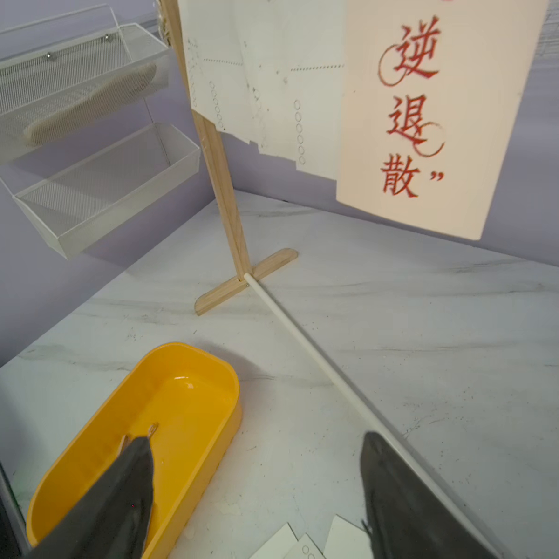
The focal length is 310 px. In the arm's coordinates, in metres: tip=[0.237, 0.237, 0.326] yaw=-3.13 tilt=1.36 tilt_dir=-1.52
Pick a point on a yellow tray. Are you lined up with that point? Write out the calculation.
Yellow tray: pixel (179, 391)
Where the gripper would land if it went straight down: below the image
Offset right in the image ≈ -0.176 m
Offset up in the image ≈ 0.219 m
Image right, in the arm's axes = (cos(yaw), sin(yaw)) = (cos(-3.13), sin(-3.13)) = (-1.000, -0.012)
Image up, in the arm's axes = (-sin(yaw), cos(yaw)) = (0.012, -1.000)
Move = offset right × image right + offset up × image up = -0.176 × (-1.000, -0.012) + 0.219 × (0.012, -1.000) = (0.179, -0.217) m
Goal = tip + move = (0.237, 0.237) + (0.179, -0.217) = (0.416, 0.020) m
Length of the move = √(0.179² + (-0.217)²) = 0.281 m
Lined up (within 0.02 m)? 0.281 ≥ 0.02, so no
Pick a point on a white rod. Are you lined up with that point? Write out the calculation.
White rod: pixel (331, 371)
Where the gripper would land if it went straight down: below the image
Offset right in the image ≈ 0.048 m
Offset up in the image ≈ 0.216 m
Image right, in the arm's axes = (cos(yaw), sin(yaw)) = (cos(-3.13), sin(-3.13)) = (-1.000, -0.012)
Image up, in the arm's axes = (-sin(yaw), cos(yaw)) = (0.012, -1.000)
Move = offset right × image right + offset up × image up = 0.048 × (-1.000, -0.012) + 0.216 × (0.012, -1.000) = (-0.045, -0.217) m
Goal = tip + move = (0.237, 0.237) + (-0.045, -0.217) = (0.192, 0.020) m
Length of the move = √((-0.045)² + (-0.217)²) = 0.222 m
Lined up (within 0.02 m)? 0.222 ≥ 0.02, so no
